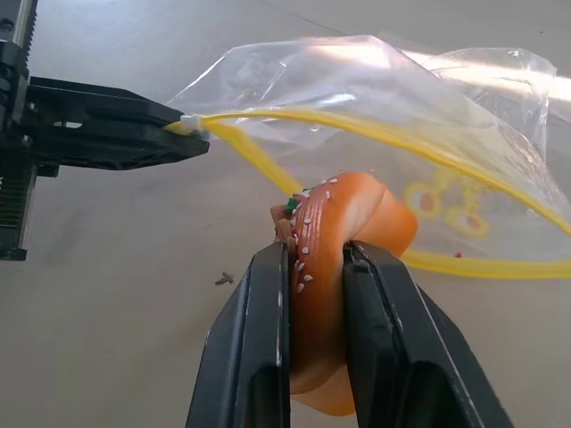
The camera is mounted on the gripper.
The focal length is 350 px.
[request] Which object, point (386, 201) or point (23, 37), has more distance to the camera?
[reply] Point (23, 37).
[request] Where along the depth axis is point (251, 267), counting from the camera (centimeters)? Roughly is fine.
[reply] 8 centimetres.
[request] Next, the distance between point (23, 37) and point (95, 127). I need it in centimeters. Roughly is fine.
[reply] 4 centimetres.
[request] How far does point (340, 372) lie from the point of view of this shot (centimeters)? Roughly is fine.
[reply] 7 centimetres.
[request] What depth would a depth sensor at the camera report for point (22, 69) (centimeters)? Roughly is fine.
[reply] 13 centimetres.
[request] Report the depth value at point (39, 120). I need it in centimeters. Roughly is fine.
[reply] 14 centimetres.
